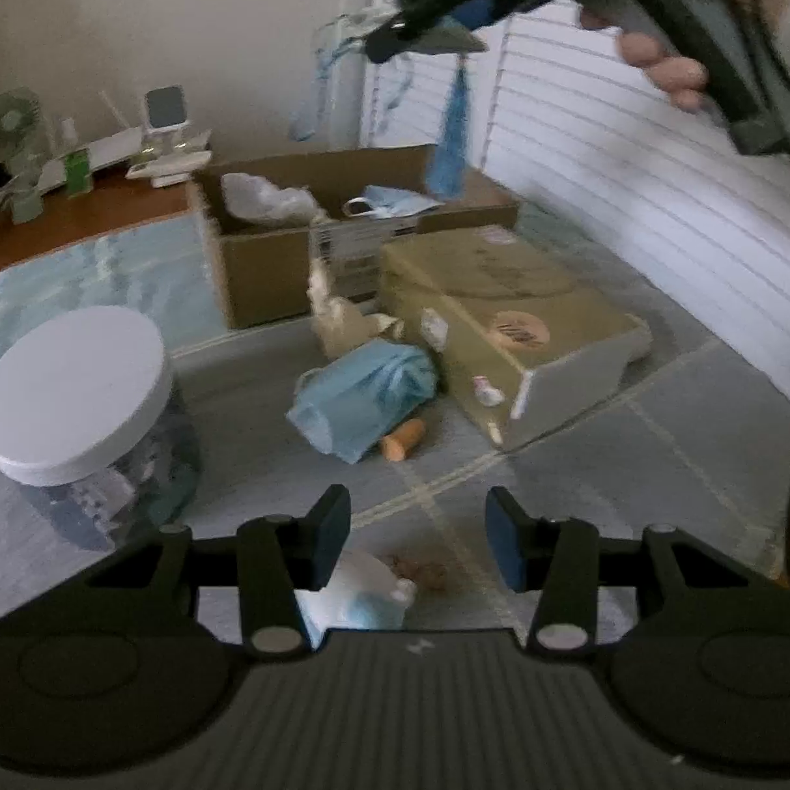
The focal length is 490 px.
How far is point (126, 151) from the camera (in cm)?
63.9
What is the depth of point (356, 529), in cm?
21.2
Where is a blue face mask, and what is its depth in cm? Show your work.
Pixel: (353, 400)
Opposite edges: (334, 360), (392, 428)
Size in the image = √((392 - 334)² + (428 - 360)²) = 89 px
Actual size ≈ 4.5 cm
Distance = focal length · actual size / size in the image = 490 · 4.5 / 89 = 24.8 cm
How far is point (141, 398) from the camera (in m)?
0.163
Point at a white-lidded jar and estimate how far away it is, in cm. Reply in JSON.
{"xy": [83, 418], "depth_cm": 15.2}
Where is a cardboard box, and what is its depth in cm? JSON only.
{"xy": [527, 345], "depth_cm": 22.3}
